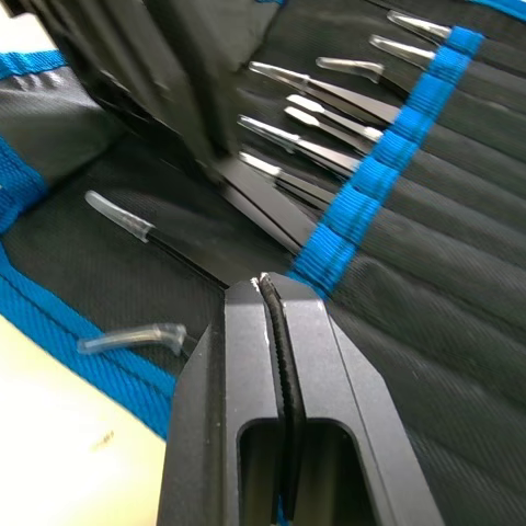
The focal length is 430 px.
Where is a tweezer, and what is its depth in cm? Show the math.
Pixel: (384, 112)
Opposite edges: (249, 64), (395, 117)
Apparent size = sqrt((395 - 249)^2 + (117 - 64)^2) = 155 px
True size: about 6.4 cm
Depth = focal length * true size / apparent size = 430 * 6.4 / 155 = 17.8 cm
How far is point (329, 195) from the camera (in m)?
0.142
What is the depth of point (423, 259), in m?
0.126
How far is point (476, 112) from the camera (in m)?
0.170
